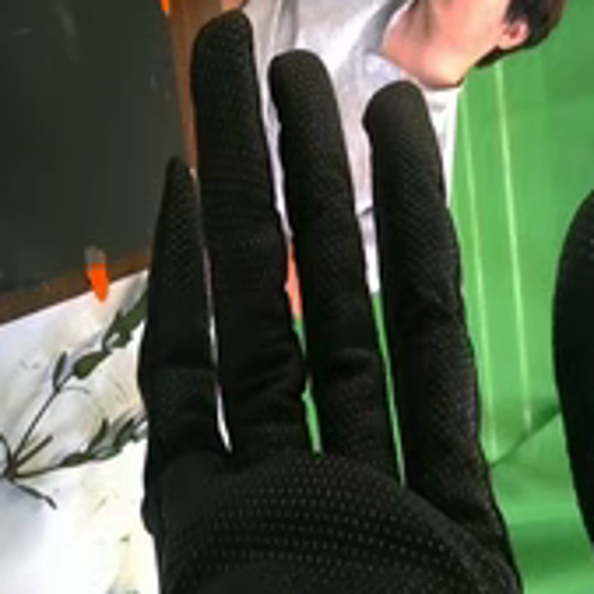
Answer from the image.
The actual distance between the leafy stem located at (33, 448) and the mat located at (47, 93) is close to 10cm.
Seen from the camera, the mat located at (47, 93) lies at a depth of 22cm.
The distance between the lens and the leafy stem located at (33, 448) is 19cm.
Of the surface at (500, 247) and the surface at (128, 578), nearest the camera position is the surface at (128, 578).
